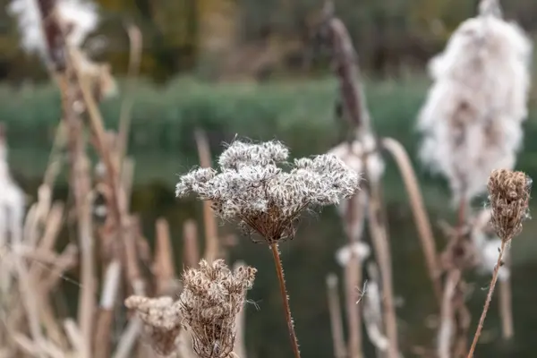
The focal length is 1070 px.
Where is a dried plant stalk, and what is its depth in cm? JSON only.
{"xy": [81, 208], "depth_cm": 84.1}
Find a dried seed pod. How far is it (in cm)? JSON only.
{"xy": [508, 201], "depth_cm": 46.0}
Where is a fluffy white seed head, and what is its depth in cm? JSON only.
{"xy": [475, 104], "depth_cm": 79.0}
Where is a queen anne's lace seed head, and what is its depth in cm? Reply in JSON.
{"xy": [268, 186], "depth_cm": 44.6}
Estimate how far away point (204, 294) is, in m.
0.440
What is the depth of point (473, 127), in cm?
79.2
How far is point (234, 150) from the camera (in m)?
0.460
